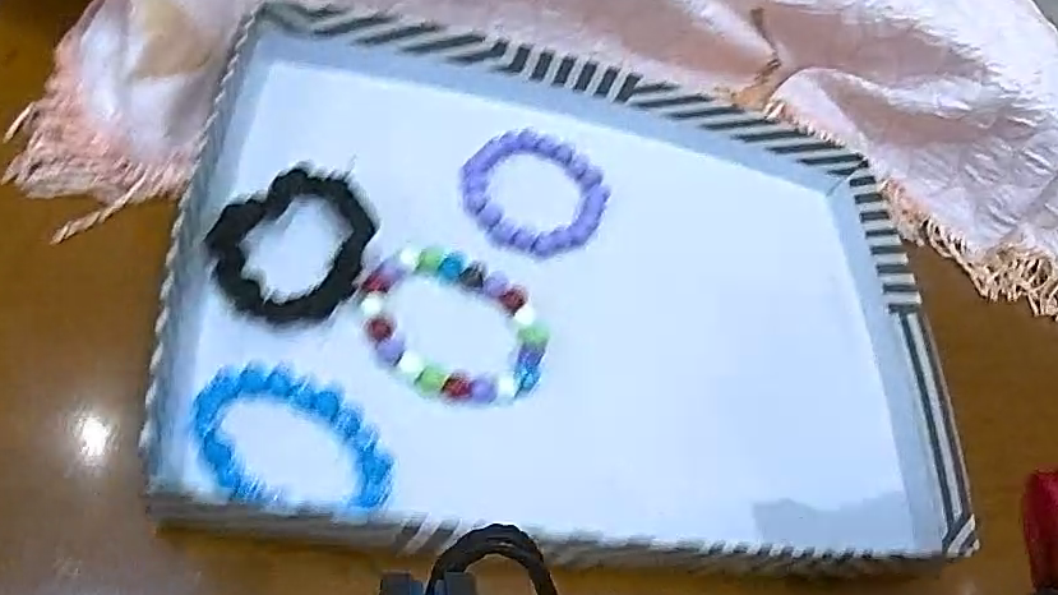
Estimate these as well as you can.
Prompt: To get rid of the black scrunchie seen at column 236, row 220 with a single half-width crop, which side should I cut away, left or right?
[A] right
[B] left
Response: B

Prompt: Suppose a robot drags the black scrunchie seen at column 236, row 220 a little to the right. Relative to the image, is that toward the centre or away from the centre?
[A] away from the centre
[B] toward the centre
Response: B

